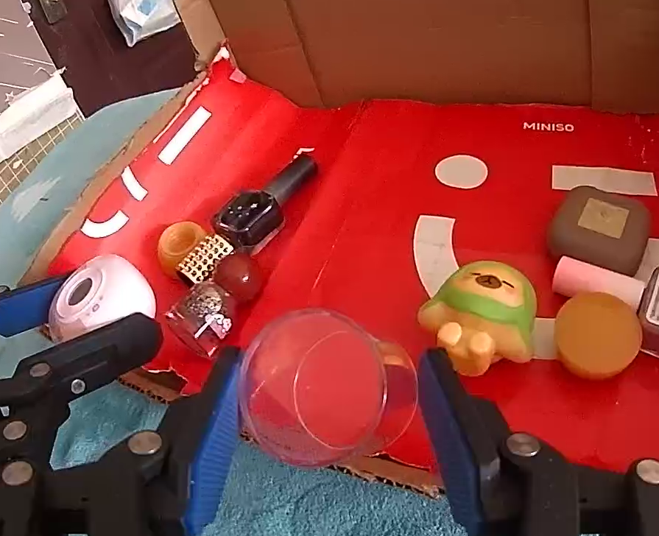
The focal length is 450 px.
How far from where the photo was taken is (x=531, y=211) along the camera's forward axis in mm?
226

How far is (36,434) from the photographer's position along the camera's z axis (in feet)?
0.306

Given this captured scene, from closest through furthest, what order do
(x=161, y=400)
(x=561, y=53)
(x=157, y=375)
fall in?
(x=161, y=400) < (x=157, y=375) < (x=561, y=53)

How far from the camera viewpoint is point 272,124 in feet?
1.135

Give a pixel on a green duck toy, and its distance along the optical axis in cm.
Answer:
(482,315), 15.5 cm

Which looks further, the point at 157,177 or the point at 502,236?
the point at 157,177

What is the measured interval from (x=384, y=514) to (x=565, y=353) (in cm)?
9.1

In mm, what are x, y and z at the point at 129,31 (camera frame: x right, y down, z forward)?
(-503, -586, 937)

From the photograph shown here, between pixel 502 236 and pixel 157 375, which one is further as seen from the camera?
pixel 502 236

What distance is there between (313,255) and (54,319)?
0.456 feet

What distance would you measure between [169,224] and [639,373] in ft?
0.922

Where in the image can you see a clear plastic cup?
(329,389)

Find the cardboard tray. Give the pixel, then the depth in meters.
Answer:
[478,13], 0.246 meters

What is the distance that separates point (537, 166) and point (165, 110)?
0.256m

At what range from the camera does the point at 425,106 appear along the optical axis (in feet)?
1.032

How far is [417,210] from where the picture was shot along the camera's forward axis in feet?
0.812

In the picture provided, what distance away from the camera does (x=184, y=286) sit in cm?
26.1

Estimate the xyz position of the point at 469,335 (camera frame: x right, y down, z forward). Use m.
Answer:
(0.050, 0.024, 0.155)

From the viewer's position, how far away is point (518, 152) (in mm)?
259

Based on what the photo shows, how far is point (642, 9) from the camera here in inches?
7.53
